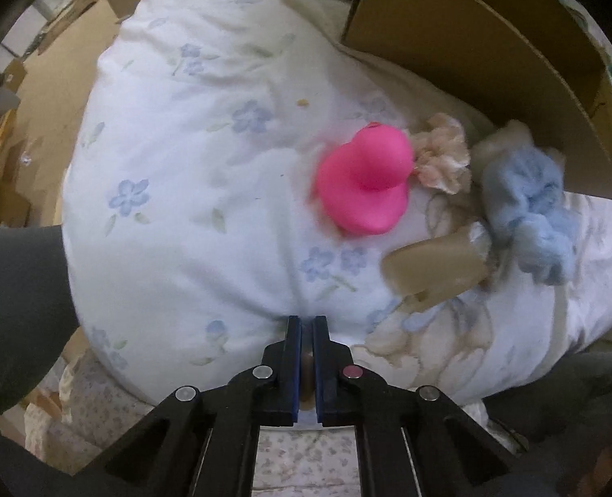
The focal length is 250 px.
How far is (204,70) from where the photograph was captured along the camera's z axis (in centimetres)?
11.4

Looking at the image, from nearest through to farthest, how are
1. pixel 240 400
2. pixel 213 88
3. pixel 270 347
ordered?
pixel 240 400 → pixel 270 347 → pixel 213 88

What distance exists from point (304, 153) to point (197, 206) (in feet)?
0.196

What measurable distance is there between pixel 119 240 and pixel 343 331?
126 millimetres

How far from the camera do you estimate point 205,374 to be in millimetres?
111

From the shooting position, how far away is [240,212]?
11.5cm

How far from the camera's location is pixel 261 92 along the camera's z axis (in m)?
0.118

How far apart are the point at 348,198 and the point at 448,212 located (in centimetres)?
7.1

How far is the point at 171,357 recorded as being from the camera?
4.26 inches

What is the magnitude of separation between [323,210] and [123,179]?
110 mm

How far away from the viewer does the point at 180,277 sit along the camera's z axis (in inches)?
4.30

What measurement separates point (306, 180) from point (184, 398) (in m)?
0.106

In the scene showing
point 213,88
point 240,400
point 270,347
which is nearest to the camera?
point 240,400

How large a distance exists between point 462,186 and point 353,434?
7.53 inches

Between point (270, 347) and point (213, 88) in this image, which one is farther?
point (213, 88)

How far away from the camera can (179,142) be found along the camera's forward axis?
112mm

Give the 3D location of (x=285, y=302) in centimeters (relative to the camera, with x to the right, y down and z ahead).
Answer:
(-1.0, 2.5, 11.5)

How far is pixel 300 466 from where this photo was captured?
0.411ft

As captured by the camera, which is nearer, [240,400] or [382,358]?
[240,400]

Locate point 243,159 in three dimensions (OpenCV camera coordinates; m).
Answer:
(-0.031, -0.045, 0.117)

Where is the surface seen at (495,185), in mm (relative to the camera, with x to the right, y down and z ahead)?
(107, -37, 108)

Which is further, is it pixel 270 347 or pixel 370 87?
pixel 370 87

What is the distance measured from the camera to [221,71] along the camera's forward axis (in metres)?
0.115
